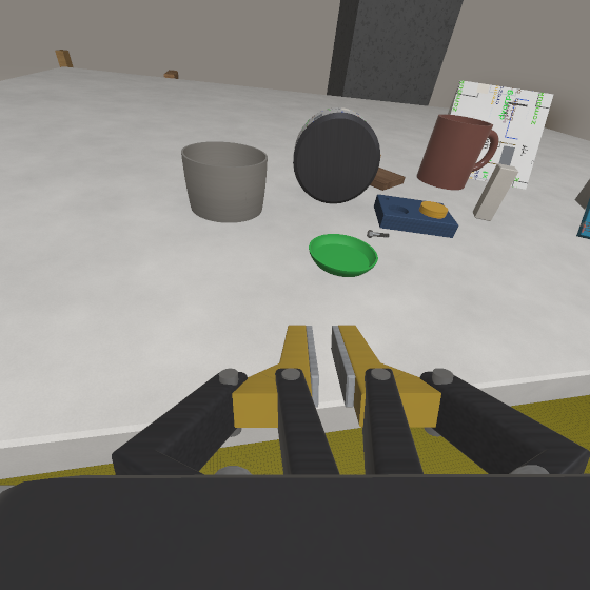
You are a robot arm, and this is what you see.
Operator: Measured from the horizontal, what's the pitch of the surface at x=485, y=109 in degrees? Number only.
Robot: 51
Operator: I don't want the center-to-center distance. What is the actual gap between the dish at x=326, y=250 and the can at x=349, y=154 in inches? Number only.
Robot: 3
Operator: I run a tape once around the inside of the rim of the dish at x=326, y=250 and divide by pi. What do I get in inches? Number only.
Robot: 2
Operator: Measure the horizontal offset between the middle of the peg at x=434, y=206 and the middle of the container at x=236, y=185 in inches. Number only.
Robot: 8
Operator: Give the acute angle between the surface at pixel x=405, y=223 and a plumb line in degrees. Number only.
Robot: 1
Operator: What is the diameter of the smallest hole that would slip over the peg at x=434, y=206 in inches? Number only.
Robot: 1
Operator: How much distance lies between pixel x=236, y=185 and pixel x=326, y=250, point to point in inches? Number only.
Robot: 4
